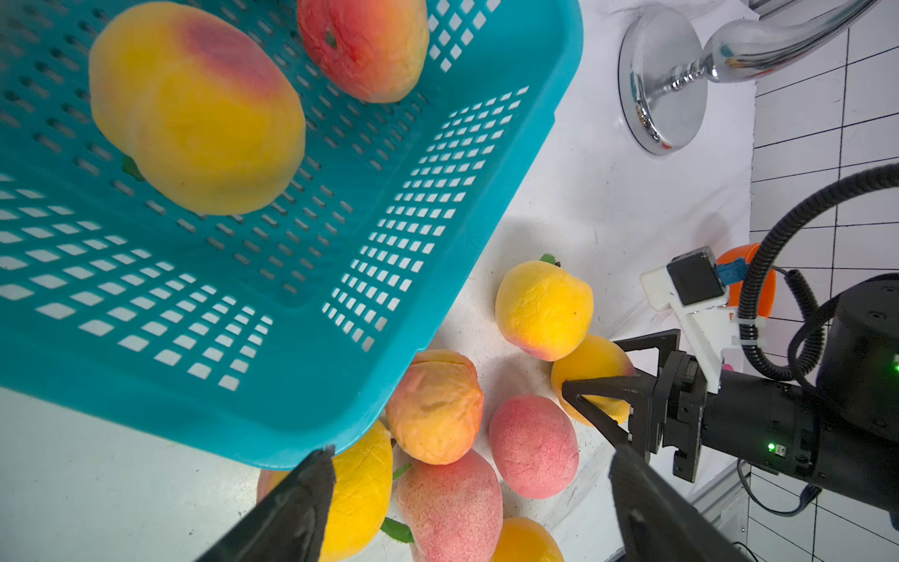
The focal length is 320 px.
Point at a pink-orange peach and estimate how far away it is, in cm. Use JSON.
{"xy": [363, 38], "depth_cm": 15.8}
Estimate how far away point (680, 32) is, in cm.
36.3
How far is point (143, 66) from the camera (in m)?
0.116
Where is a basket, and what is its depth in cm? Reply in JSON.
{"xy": [235, 334], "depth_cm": 15.2}
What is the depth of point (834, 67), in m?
0.458
